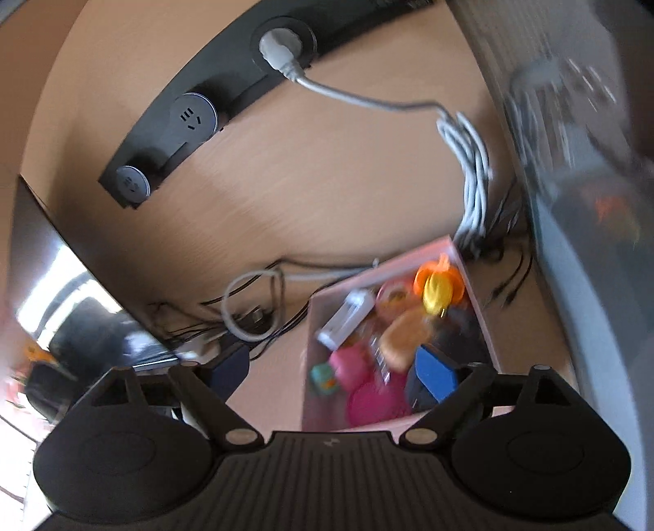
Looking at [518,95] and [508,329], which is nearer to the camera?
[518,95]

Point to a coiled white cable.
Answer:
(469, 172)

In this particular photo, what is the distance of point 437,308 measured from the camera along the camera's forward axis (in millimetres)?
293

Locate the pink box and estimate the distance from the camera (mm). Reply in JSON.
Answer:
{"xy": [474, 297], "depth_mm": 267}

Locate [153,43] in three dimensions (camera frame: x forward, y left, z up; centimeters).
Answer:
(21.8, 19.7, 25.8)

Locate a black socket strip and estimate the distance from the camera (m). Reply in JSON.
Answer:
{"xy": [196, 119], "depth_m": 0.268}

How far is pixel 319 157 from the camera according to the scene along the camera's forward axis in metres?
0.327

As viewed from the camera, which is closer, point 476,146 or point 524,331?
point 476,146

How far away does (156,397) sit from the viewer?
0.231 feet

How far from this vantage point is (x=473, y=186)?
28.0 centimetres

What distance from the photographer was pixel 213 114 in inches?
10.40

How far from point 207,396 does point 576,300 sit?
0.251m

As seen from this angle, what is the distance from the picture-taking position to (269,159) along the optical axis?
335 mm

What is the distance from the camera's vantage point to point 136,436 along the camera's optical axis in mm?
47

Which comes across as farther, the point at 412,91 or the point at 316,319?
the point at 316,319

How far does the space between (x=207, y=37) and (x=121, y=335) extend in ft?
1.608

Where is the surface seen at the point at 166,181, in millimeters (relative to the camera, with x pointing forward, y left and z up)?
(369, 231, 134)

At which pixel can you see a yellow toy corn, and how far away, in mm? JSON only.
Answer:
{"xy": [435, 292], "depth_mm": 297}

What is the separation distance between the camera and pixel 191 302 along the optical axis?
0.580 m

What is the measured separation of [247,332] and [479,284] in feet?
1.206

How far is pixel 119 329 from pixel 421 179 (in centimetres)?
52.8
